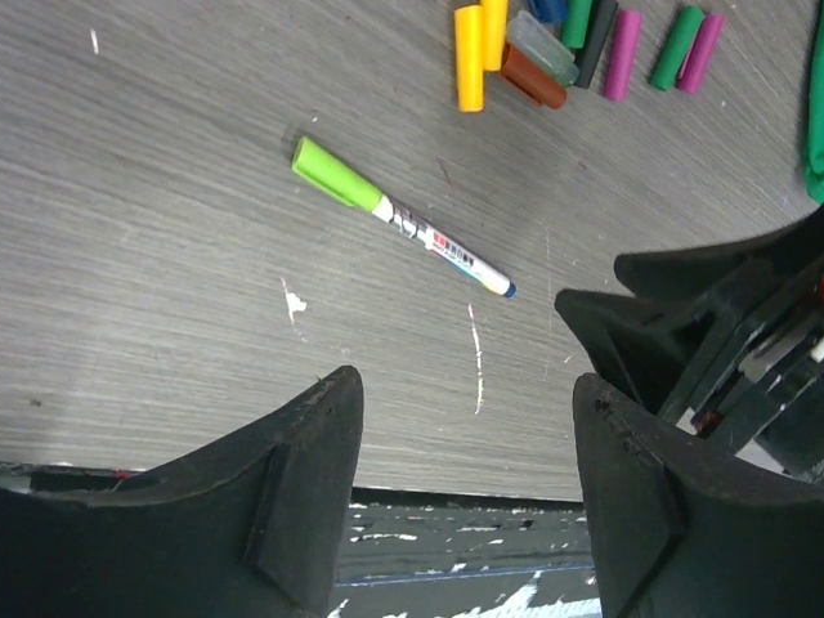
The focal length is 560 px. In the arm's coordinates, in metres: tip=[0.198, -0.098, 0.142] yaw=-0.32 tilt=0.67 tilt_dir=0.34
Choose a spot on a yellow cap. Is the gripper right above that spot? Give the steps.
Yellow cap: pixel (473, 37)
Going straight down, the gripper lands at: (314, 236)
Gap right in the image ≈ 0.072 m
Gap up in the image ≈ 0.080 m
Image right, in the arm's axes = (cos(yaw), sin(yaw)) = (cos(-0.32), sin(-0.32)) = (0.949, -0.315)
Image up, in the arm's axes = (-sin(yaw), cos(yaw)) = (0.315, 0.949)
Move = gap right × image right + gap up × image up = 0.072 × (0.949, -0.315) + 0.080 × (0.315, 0.949) = (0.094, 0.053) m
Goal = tip + move = (0.198, -0.098) + (0.094, 0.053) = (0.292, -0.045) m
Distance to move = √(0.094² + 0.053²) = 0.108 m
Lined up (within 0.02 m)? 0.108 ≥ 0.02, so no
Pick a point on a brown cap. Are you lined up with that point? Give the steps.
Brown cap: pixel (522, 74)
Going straight down, the gripper lands at: (314, 236)
Gap right in the image ≈ 0.099 m
Gap up in the image ≈ 0.063 m
Image right, in the arm's axes = (cos(yaw), sin(yaw)) = (cos(-0.32), sin(-0.32)) = (0.949, -0.315)
Image up, in the arm's axes = (-sin(yaw), cos(yaw)) = (0.315, 0.949)
Move = gap right × image right + gap up × image up = 0.099 × (0.949, -0.315) + 0.063 × (0.315, 0.949) = (0.114, 0.029) m
Goal = tip + move = (0.198, -0.098) + (0.114, 0.029) = (0.312, -0.069) m
Distance to move = √(0.114² + 0.029²) = 0.118 m
Lined up (within 0.02 m)? 0.118 ≥ 0.02, so no
